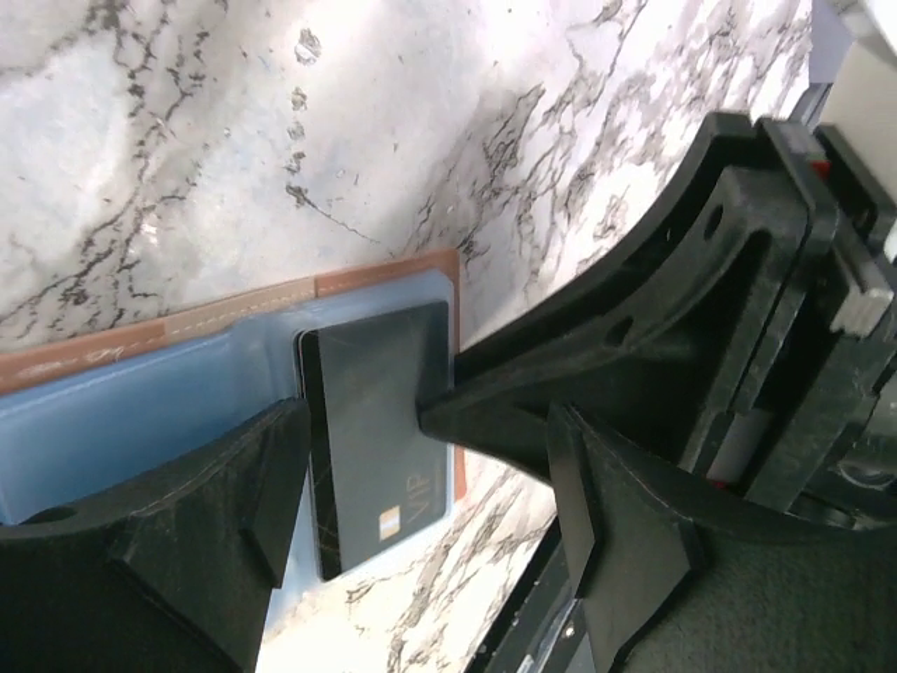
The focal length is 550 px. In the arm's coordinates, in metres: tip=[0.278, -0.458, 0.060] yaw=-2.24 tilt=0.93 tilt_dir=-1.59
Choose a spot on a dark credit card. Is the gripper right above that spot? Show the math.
Dark credit card: pixel (372, 435)
Spot straight below the gripper: (365, 383)
Gap right in the image ~ 0.001 m
Gap up in the image ~ -0.019 m
Image right, in the arm's axes = (cos(yaw), sin(yaw)) = (cos(-2.24), sin(-2.24)) = (-0.620, -0.784)
Image up, in the arm's axes = (-sin(yaw), cos(yaw)) = (0.784, -0.620)
Move = gap right * image right + gap up * image up = 0.001 * (-0.620, -0.784) + (-0.019) * (0.784, -0.620) = (-0.016, 0.011) m
Target = tip + move = (0.278, -0.458) + (-0.016, 0.011) = (0.262, -0.447) m
Length of the move = sqrt((-0.016)**2 + 0.011**2) = 0.019 m
Lined up (within 0.02 m)? 0.019 < 0.02, so yes
